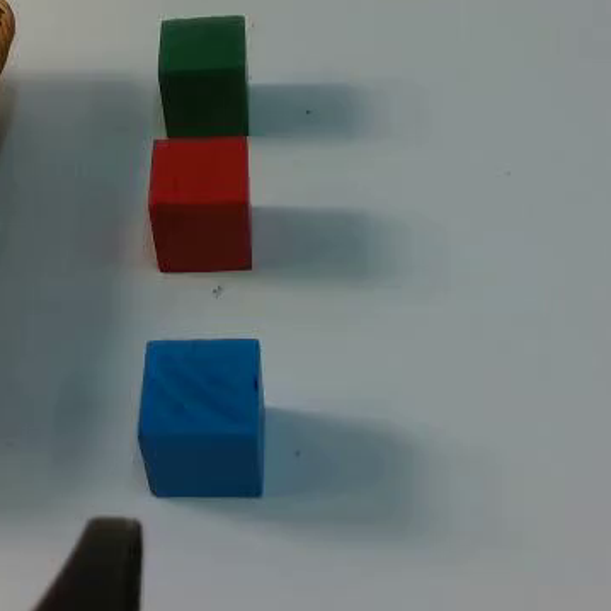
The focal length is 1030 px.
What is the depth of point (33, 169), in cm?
61.3
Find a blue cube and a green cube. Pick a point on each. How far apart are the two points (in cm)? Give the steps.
Blue cube: pixel (205, 416), depth ≈ 41.8 cm
Green cube: pixel (205, 77), depth ≈ 56.6 cm
Offset across the image ≈ 17.1 cm
Depth offset = 56.6 − 41.8 = 14.8 cm
Distance = √(offset across the image² + depth offset²) = √(17.1² + 14.8²) = 22.6 cm
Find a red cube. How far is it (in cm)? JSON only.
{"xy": [201, 203], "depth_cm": 50.2}
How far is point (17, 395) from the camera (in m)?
0.50
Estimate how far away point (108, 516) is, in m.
0.45
